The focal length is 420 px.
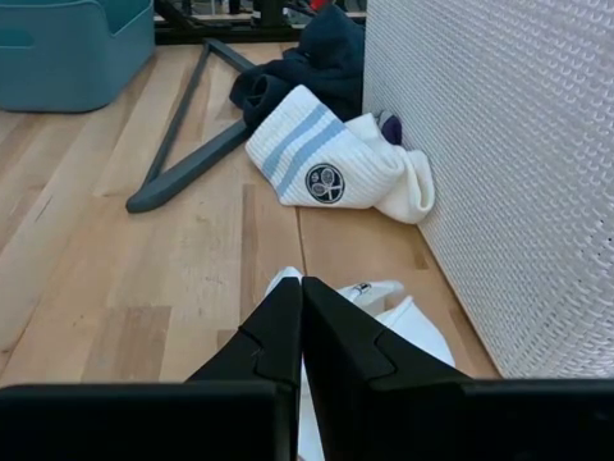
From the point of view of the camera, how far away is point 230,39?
2.258 feet

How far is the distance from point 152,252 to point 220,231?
54 millimetres

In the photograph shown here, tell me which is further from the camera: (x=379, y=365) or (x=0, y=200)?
(x=0, y=200)

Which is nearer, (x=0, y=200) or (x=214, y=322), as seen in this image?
(x=214, y=322)

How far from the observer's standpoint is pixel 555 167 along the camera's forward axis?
0.17 meters

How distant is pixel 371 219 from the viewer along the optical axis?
0.34 meters

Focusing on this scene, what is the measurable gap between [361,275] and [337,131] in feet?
0.39

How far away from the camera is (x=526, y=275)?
205 millimetres

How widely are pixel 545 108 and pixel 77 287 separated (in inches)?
11.25

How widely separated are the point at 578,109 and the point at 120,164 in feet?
1.19

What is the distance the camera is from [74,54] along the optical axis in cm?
41.9

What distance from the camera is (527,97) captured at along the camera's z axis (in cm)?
18.4

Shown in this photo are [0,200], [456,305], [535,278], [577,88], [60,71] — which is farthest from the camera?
[60,71]

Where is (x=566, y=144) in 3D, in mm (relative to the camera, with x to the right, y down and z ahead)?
(99, -33, 167)

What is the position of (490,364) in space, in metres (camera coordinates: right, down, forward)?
(0.104, 0.076, 0.246)

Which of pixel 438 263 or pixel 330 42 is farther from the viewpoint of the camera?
pixel 330 42

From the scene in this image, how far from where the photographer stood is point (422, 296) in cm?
28.4

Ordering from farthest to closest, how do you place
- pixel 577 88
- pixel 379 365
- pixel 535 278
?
pixel 535 278
pixel 577 88
pixel 379 365

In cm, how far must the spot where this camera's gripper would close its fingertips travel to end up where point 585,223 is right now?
11.8

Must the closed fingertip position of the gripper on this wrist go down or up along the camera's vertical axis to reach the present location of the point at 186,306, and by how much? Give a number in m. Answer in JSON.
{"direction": "down", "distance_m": 0.031}

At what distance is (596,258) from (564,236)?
1.5 cm

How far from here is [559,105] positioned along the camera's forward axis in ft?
0.55

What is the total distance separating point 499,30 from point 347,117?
0.25 metres

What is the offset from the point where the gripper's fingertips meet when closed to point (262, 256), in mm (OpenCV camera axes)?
(-34, 1, 195)

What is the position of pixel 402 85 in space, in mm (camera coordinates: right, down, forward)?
(74, -114, 332)

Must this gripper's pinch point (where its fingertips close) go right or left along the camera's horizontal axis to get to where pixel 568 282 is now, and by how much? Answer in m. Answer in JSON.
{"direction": "right", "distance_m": 0.106}

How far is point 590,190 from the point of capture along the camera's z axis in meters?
0.16
